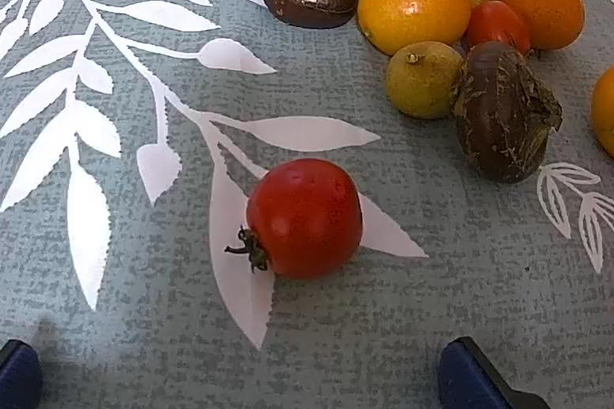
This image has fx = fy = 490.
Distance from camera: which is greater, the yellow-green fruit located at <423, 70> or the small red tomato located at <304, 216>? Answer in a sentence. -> The yellow-green fruit is further away.
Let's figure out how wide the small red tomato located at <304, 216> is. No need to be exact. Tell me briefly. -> Looks like 3 centimetres.
